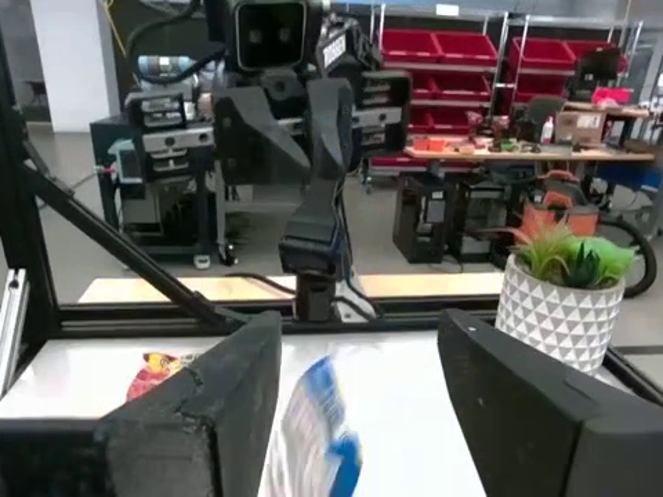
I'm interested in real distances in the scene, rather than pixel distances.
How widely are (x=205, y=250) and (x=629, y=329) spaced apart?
2.35 meters

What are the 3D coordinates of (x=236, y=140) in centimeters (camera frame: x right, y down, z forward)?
(-5.5, -6.3, 25.8)

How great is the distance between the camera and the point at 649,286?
9.030 feet

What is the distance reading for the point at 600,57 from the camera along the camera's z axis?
3917 mm

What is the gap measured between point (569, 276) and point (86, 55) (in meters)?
5.54

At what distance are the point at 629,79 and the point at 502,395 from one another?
210.76 inches

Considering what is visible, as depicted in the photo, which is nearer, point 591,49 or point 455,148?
point 455,148

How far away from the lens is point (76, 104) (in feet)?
16.04

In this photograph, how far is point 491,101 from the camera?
13.035 ft

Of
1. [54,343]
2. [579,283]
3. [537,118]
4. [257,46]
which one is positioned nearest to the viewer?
[257,46]

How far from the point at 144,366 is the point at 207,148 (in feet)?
1.02

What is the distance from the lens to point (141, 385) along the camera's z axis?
45.0 centimetres

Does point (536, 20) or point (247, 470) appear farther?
point (536, 20)

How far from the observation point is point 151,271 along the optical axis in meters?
0.55

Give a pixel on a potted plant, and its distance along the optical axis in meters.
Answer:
(562, 296), 0.501 meters

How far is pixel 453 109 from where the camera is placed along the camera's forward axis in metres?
3.81

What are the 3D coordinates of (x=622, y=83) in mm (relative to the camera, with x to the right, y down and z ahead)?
(2680, -1525, 4201)

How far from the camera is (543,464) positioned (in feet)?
0.22
